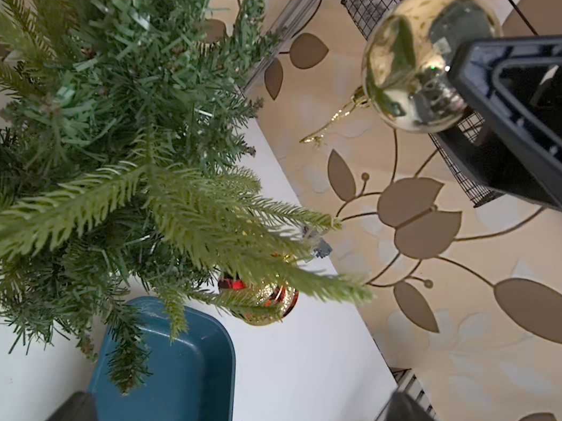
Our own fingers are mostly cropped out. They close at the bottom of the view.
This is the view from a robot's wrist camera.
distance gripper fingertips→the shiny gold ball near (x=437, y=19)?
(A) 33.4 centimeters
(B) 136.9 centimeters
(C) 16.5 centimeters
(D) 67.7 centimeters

C

